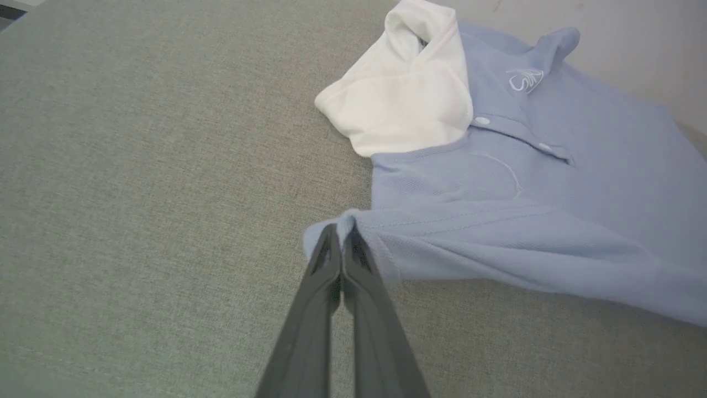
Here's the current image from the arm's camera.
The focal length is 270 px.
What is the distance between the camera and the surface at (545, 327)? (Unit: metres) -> 0.182 metres
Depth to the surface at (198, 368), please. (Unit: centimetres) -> 14.6 centimetres
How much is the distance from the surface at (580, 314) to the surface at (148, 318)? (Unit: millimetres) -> 282 millimetres
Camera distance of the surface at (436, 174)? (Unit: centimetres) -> 19.8 centimetres
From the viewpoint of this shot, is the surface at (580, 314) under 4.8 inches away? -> no
